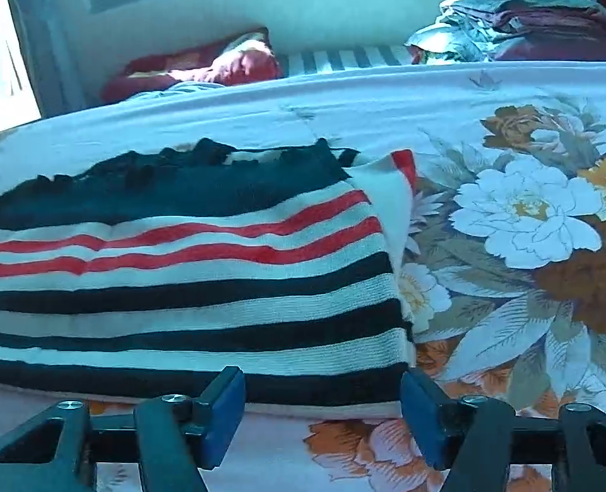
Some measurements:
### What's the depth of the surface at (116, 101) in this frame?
150.5 cm, roughly.

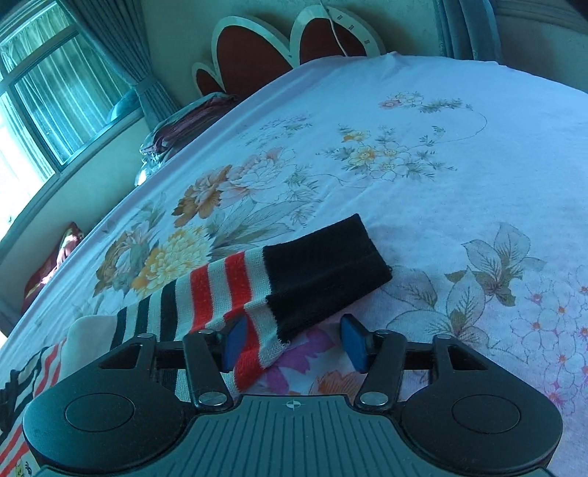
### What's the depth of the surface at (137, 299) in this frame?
25.8 cm, roughly.

